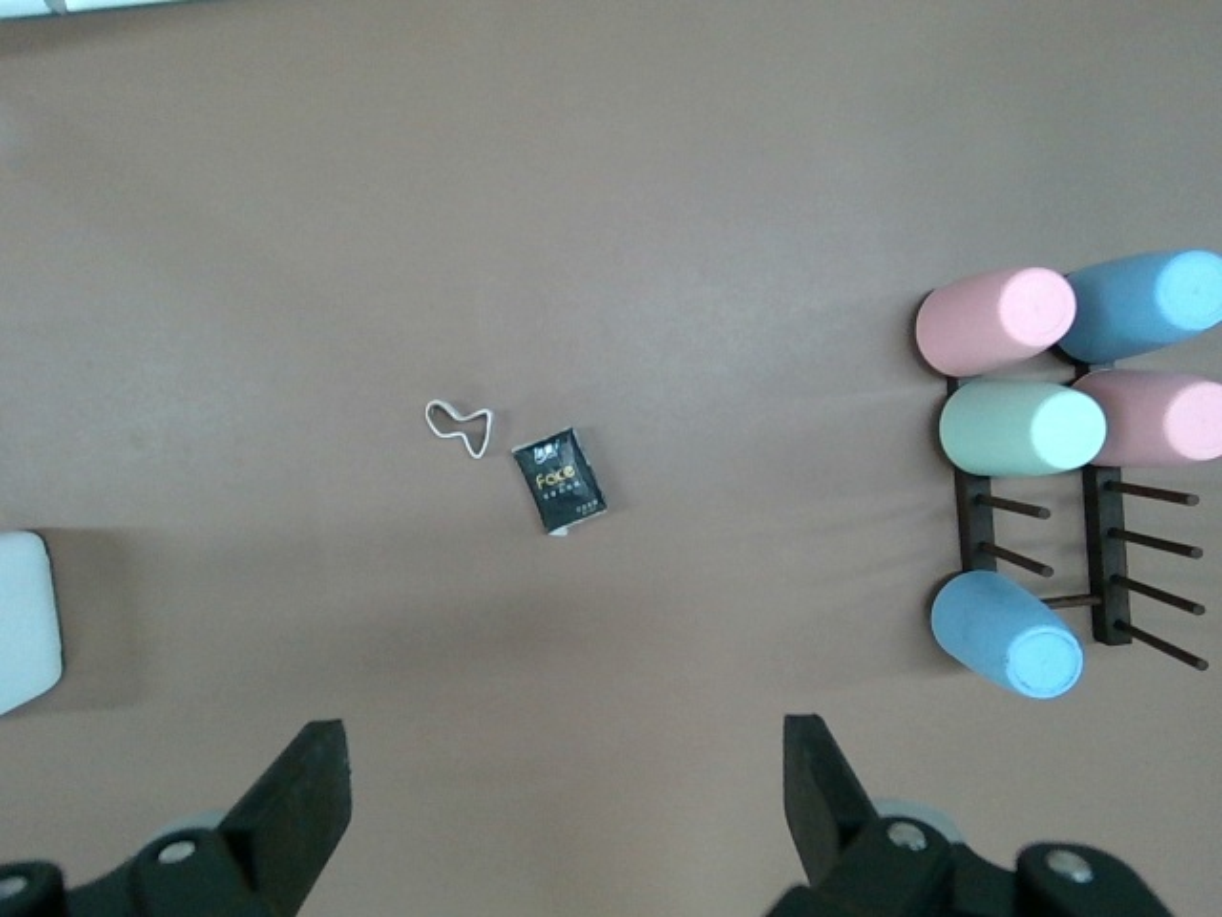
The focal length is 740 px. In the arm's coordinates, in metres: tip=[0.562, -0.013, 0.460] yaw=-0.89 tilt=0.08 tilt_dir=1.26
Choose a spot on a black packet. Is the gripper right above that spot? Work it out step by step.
Black packet: at (562, 482)
Spot straight below the gripper: (622, 505)
Error right in the picture ≈ -0.046 m
Error up in the picture ≈ 0.022 m
Picture right, in the arm's axes = (cos(yaw), sin(yaw)) = (cos(-0.89), sin(-0.89)) = (0.629, -0.777)
Picture up, in the arm's axes = (-sin(yaw), cos(yaw)) = (0.777, 0.629)
Move = error right · picture right + error up · picture up = -0.046 · (0.629, -0.777) + 0.022 · (0.777, 0.629) = (-0.012, 0.050) m
Goal = tip + move = (0.562, -0.013) + (-0.012, 0.050) = (0.550, 0.037) m
Distance to move = √((-0.012)² + 0.050²) = 0.051 m
Lined up (within 0.02 m)? 0.051 ≥ 0.02, so no
